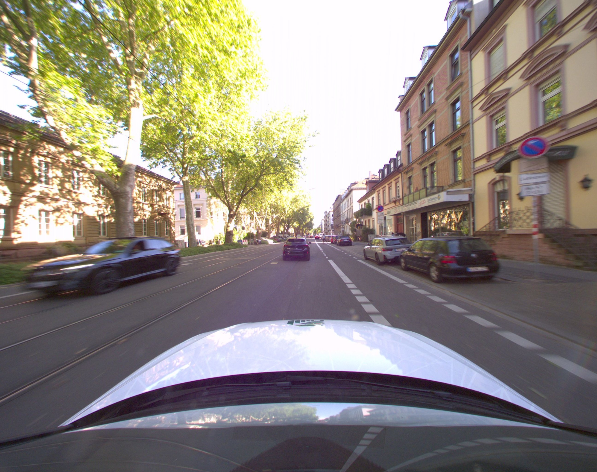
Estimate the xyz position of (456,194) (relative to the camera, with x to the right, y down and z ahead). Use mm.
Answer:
(9320, -2399, 13513)

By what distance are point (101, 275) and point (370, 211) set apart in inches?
1375

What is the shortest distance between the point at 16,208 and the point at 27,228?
1.58m

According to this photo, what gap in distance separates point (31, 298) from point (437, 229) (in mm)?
24575

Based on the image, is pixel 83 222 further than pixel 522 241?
Yes

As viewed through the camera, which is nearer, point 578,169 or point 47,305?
point 47,305

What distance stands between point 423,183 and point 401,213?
455 centimetres

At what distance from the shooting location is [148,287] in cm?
682

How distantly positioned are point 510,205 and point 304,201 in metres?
56.8

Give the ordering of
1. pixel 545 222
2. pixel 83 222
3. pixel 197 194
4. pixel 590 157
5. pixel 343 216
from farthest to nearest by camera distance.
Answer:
pixel 343 216, pixel 197 194, pixel 83 222, pixel 545 222, pixel 590 157

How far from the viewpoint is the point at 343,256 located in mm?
16458

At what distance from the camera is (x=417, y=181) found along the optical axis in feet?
67.9

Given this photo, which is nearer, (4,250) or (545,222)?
(545,222)

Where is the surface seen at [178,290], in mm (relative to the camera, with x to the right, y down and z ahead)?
(-3465, 1529, 6237)

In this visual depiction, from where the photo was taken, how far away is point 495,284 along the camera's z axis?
6118 millimetres

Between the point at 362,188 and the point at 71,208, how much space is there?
157ft

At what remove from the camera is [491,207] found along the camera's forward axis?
1230 cm

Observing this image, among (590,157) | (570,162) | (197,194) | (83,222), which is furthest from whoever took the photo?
(197,194)

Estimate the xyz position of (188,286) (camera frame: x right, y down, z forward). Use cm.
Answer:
(-341, 154, 667)

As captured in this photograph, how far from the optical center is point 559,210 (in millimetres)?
9101

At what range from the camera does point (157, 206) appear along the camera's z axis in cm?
3084

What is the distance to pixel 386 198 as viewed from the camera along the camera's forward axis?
2955 cm

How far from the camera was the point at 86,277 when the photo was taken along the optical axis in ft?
21.7
